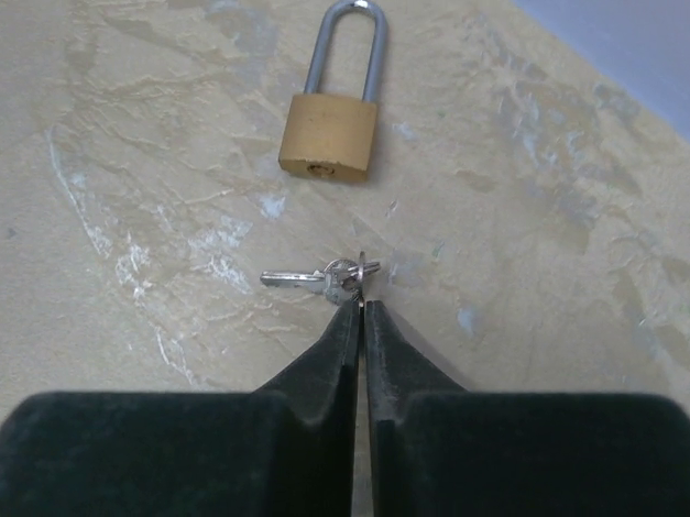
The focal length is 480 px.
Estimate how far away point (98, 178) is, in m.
0.164
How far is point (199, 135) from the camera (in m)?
0.169
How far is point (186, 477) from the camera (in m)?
0.031
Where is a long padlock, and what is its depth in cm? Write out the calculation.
Pixel: (332, 121)
Endpoints: (306, 82), (378, 97)
Apparent size = √((378 - 306)² + (97 - 82)²) = 74 px
Real size ≈ 2.6 cm
Distance from the camera = focal length · real size / apparent size = 480 · 2.6 / 74 = 16.9 cm
